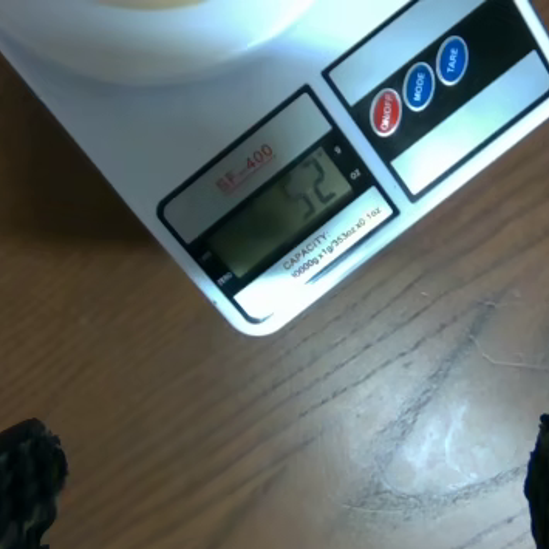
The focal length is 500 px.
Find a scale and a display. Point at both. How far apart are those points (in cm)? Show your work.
Scale: at (291, 146), depth ≈ 17.3 cm
Display: at (285, 214), depth ≈ 17.9 cm
Difference across the image ≈ 2.3 cm
Depth difference = 17.9 - 17.3 = 0.6 cm
Straight-line distance = √(difference across the image² + depth difference²) = √(2.3² + 0.6²) = 2.4 cm
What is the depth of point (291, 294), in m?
0.185
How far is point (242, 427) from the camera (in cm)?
20.7
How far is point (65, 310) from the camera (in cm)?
19.8
